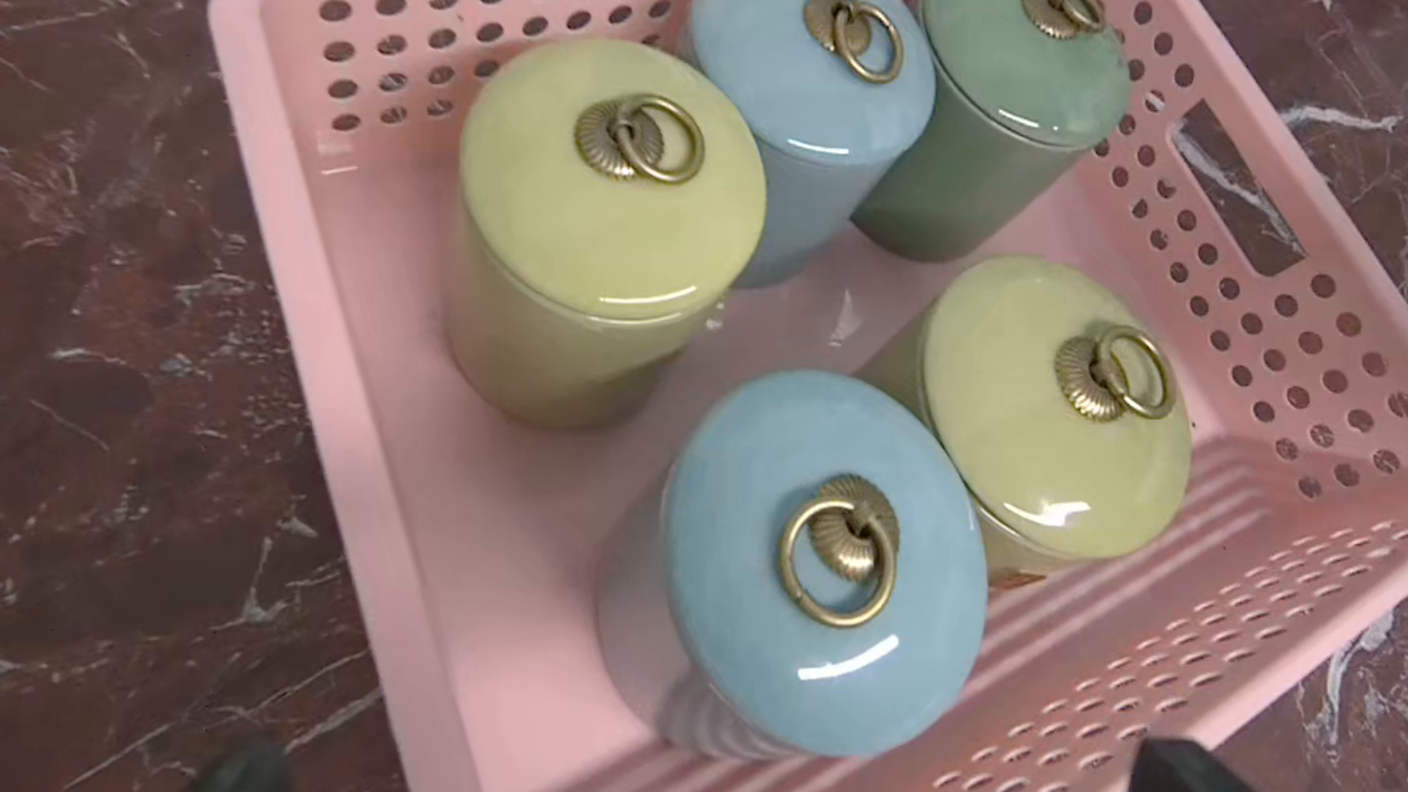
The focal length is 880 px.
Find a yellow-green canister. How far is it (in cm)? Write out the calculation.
Pixel: (610, 171)
Edges: (456, 217), (750, 253)
Apparent size = √((750 - 456)² + (253 - 217)²) = 296 px
True size ≈ 7.2 cm
Depth = focal length · true size / apparent size = 880 · 7.2 / 296 = 21.4 cm
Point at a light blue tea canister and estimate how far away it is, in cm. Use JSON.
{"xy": [793, 597], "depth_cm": 18.0}
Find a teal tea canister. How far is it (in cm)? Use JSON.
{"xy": [1020, 39], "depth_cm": 28.6}
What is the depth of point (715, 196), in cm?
22.1
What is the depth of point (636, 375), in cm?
24.8
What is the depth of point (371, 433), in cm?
18.4
